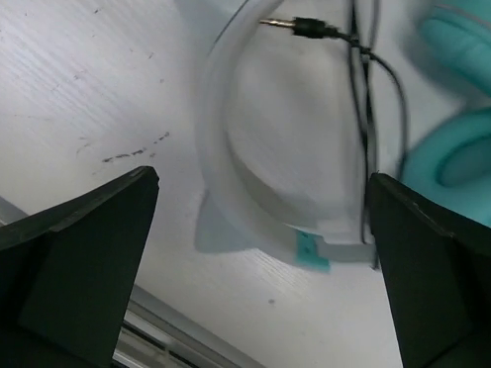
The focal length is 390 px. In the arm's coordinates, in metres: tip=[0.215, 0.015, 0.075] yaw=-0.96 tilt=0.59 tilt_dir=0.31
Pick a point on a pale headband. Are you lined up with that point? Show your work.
Pale headband: pixel (225, 96)
Where the gripper would land: (241, 122)
Error right in the image ≈ -0.008 m
Error up in the image ≈ 0.015 m
Image right, in the arm's axes = (cos(yaw), sin(yaw)) = (cos(-0.96), sin(-0.96)) = (0.574, -0.819)
Image up, in the arm's axes = (-sin(yaw), cos(yaw)) = (0.819, 0.574)
Move = error right · image right + error up · image up = -0.008 · (0.574, -0.819) + 0.015 · (0.819, 0.574) = (0.008, 0.015) m
New position = tip + move = (0.215, 0.015) + (0.008, 0.015) = (0.223, 0.030) m
Distance to move = √(0.008² + 0.015²) = 0.017 m
Lined up (within 0.02 m)? 0.017 < 0.02, so yes
